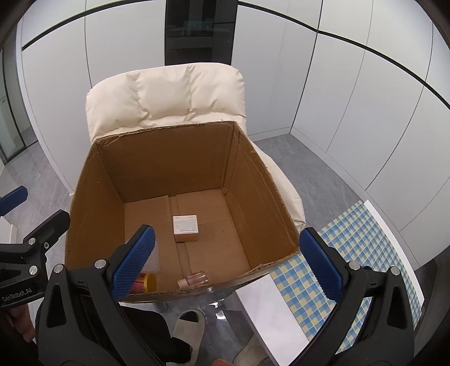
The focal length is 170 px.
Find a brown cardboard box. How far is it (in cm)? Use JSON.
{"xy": [152, 176], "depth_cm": 37.9}
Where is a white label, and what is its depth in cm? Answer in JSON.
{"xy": [183, 224], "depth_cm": 34.9}
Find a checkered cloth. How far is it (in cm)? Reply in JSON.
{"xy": [355, 234], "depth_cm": 37.2}
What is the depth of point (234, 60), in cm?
82.3
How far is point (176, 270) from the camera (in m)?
0.326
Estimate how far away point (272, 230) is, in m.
0.260
